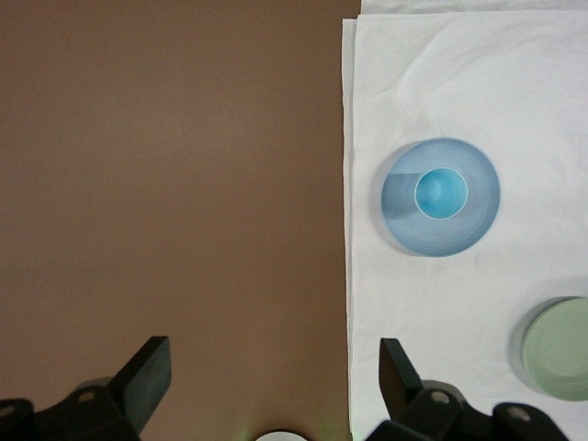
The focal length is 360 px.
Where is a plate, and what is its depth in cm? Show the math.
Pixel: (477, 226)
Edge pixels: (380, 197), (500, 197)
Size in the image = 500 − 380 = 120 px
Physical size ≈ 20.2 cm
Depth = focal length × physical size ÷ size in the image = 360 × 20.2 ÷ 120 = 60.6 cm
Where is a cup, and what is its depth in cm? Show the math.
Pixel: (439, 192)
Edge pixels: (414, 193), (467, 193)
Size in the image = 467 − 414 = 53 px
Physical size ≈ 8.6 cm
Depth = focal length × physical size ÷ size in the image = 360 × 8.6 ÷ 53 = 58.4 cm
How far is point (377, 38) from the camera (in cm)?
56.8
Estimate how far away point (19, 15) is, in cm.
57.1
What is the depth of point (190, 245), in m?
0.63
